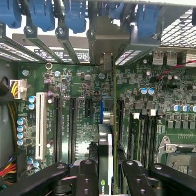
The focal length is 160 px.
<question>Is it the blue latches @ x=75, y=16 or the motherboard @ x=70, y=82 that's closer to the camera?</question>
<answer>The blue latches</answer>
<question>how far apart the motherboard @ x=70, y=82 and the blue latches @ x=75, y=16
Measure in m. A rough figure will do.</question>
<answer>0.13 m</answer>
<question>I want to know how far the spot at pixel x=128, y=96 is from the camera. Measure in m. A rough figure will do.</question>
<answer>0.22 m</answer>
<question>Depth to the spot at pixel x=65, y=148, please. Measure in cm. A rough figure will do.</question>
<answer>22 cm</answer>
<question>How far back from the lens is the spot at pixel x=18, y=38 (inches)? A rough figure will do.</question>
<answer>5 in</answer>
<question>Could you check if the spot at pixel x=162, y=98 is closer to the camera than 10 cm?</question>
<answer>No</answer>
